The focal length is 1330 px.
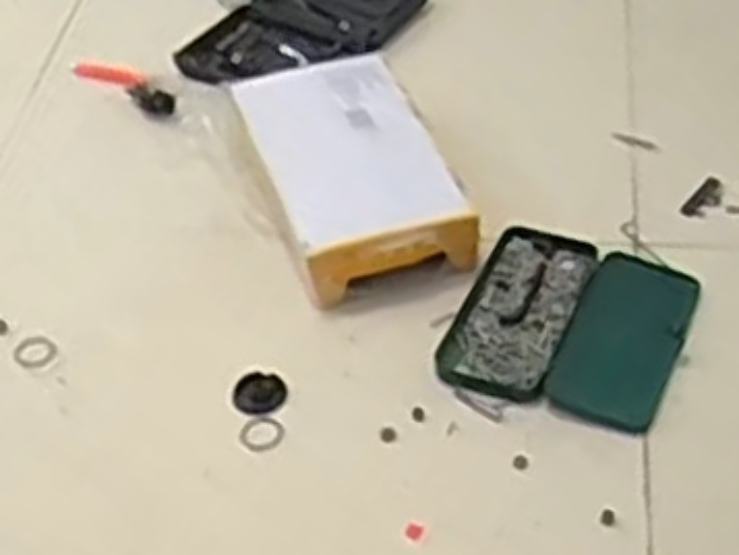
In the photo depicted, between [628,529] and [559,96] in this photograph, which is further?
[559,96]

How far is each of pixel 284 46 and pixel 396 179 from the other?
1.177ft

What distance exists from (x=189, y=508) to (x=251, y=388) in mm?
158

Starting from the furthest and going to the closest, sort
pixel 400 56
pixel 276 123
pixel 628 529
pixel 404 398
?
1. pixel 400 56
2. pixel 276 123
3. pixel 404 398
4. pixel 628 529

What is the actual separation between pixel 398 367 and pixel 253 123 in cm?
39.1

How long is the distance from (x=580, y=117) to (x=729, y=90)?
202 millimetres

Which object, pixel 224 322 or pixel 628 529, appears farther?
pixel 224 322

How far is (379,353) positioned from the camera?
1.45 metres

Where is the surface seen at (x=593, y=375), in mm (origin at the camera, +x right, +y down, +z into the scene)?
(240, 105, 1402)

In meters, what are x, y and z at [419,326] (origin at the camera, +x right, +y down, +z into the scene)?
(0.057, 0.054, 1.485)

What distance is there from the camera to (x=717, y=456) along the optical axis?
129.5 centimetres

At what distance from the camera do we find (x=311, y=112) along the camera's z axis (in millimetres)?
1626

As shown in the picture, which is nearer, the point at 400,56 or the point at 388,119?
the point at 388,119

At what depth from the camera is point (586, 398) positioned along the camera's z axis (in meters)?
1.37

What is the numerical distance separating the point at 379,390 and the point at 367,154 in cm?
33.7

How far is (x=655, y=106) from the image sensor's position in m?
1.69

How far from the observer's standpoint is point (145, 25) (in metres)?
1.97

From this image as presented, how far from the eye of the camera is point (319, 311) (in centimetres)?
151.0

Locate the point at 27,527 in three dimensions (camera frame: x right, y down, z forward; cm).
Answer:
(-31.4, 23.4, 129.2)

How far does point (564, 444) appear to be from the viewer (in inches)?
52.45

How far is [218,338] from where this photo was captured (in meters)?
1.48

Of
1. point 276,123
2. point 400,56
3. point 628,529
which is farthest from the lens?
point 400,56

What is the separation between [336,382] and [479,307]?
0.606ft
